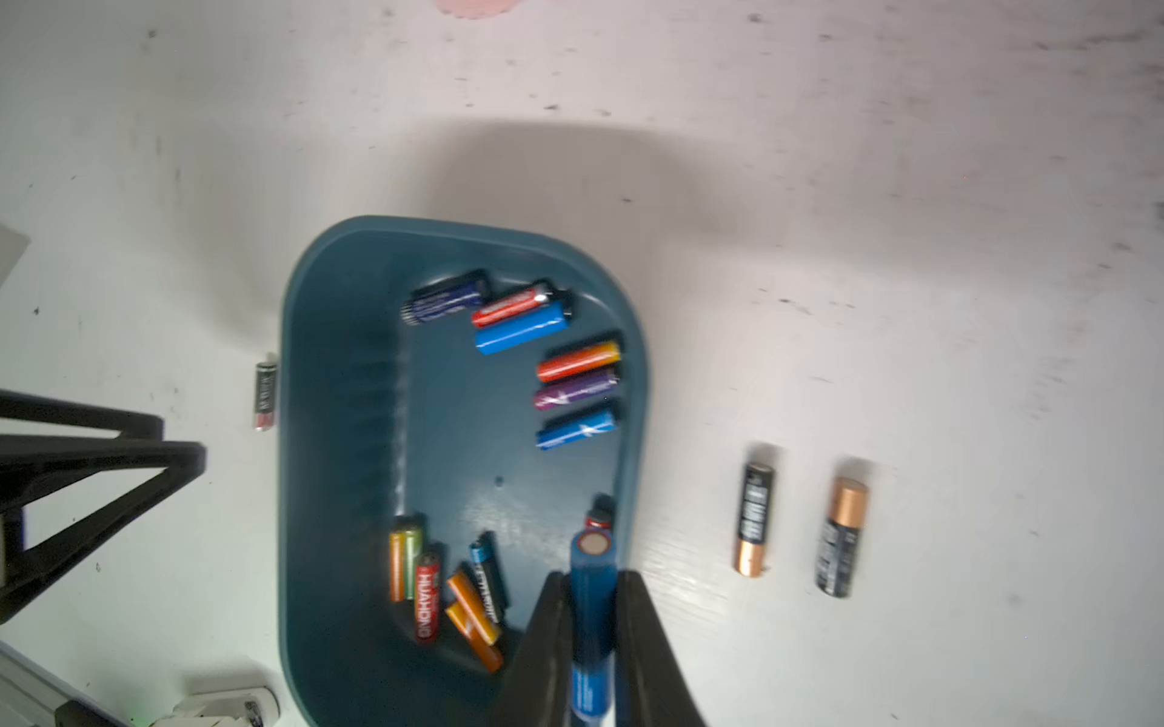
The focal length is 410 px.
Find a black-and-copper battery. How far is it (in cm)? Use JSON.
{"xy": [850, 493], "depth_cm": 17.6}
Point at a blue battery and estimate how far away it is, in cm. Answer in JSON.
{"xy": [547, 319], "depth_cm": 19.9}
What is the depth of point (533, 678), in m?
0.065
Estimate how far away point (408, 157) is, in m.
0.223
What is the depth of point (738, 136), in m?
0.181
